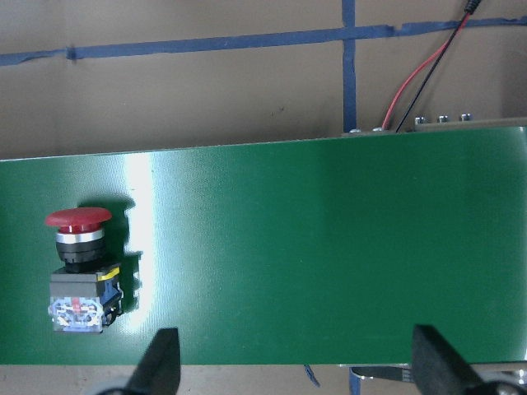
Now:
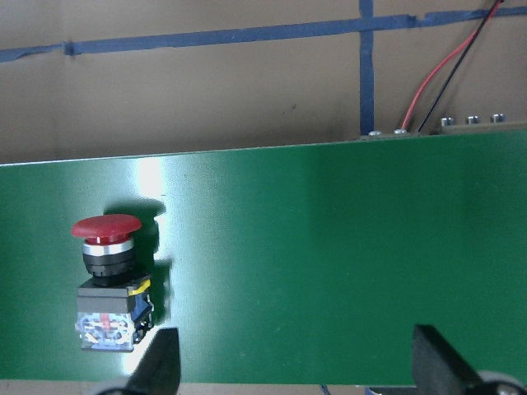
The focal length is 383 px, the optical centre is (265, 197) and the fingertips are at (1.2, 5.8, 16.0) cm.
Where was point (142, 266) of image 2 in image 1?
[113, 255]
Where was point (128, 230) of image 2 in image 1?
[98, 220]
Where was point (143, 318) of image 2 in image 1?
[113, 304]
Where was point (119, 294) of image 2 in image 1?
[89, 279]
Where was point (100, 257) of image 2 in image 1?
[72, 244]
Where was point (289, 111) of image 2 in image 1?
[278, 113]
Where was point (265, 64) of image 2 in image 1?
[256, 69]
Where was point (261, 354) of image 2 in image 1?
[246, 338]
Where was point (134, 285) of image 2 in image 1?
[103, 271]
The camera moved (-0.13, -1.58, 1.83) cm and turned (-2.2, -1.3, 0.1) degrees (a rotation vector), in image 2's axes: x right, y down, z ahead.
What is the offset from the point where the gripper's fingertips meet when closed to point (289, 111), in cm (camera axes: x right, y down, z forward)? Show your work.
Match in image 1: (278, 113)
Lens distortion: small
Without the rotation = (278, 113) rotated by (2.2, 1.3, -0.1) degrees = (287, 97)
Parallax in y = 97 - 111 = -14 px
Pixels from centre = 97 - 197 = -100 px
Depth = (focal length * move down - pixels from centre * move ahead) / parallax = (383 * (-1.58) - (-100) * 1.83) / (-14) = (-605.14 - (-183)) / (-14) = -422.14 / (-14) = 30.2 cm
Right of the camera = (x - centre x) * depth / focal length = (289 - 265) * 30.2 / 383 = 1.9 cm
Down from the camera = (y - centre y) * depth / focal length = (111 - 197) * 30.2 / 383 = -6.8 cm
Offset = (right, down, depth) - fingertips = (1.9, -6.8, 30.2) - (1.2, 5.8, 16.0) = (0.7, -12.6, 14.2) cm
Between the fingers? no
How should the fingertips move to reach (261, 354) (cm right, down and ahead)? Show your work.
Match in image 1: (246, 338)
Lens distortion: small
Without the rotation = (246, 338) rotated by (2.2, 1.3, -0.1) degrees = (255, 321)
Parallax in y = 321 - 354 = -33 px
Pixels from centre = 321 - 197 = 124 px
Depth = (focal length * move down - pixels from centre * move ahead) / parallax = (383 * (-1.58) - 124 * 1.83) / (-33) = (-605.14 - 226.92) / (-33) = -832.06 / (-33) = 25.2 cm
Right of the camera = (x - centre x) * depth / focal length = (261 - 265) * 25.2 / 383 = -0.3 cm
Down from the camera = (y - centre y) * depth / focal length = (354 - 197) * 25.2 / 383 = 10.3 cm
Offset = (right, down, depth) - fingertips = (-0.3, 10.3, 25.2) - (1.2, 5.8, 16.0) = (-1.5, 4.5, 9.2) cm
Between the fingers? no
